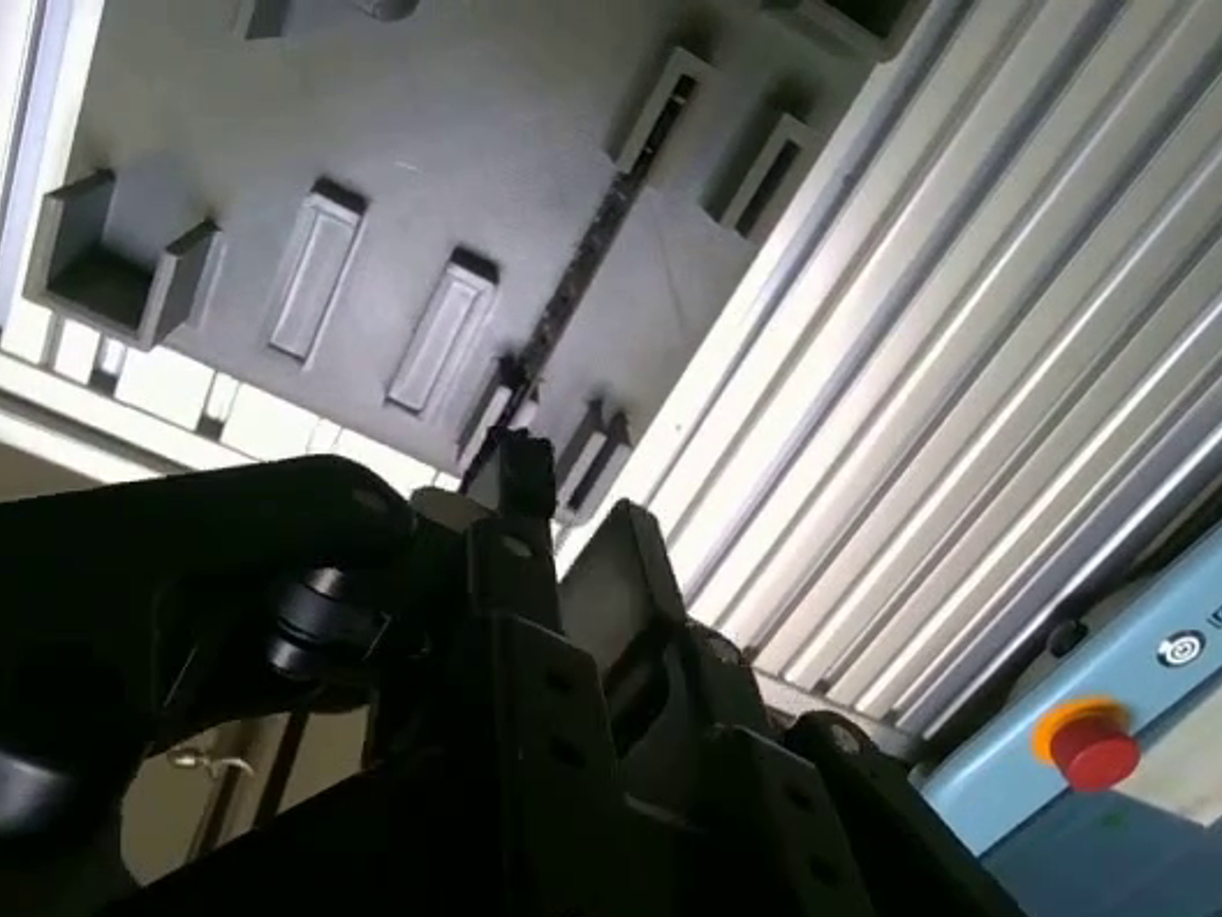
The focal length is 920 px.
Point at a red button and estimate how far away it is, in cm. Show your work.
Location: (1095, 753)
Edge pixels: (1074, 721), (1117, 784)
Apparent size = sqrt((1117 - 1074)^2 + (784 - 721)^2) = 76 px
True size: about 2.8 cm
Distance = focal length * true size / apparent size = 920 * 2.8 / 76 = 33.9 cm
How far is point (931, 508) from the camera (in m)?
0.359
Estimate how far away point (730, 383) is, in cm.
33.1
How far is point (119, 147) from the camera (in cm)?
27.9
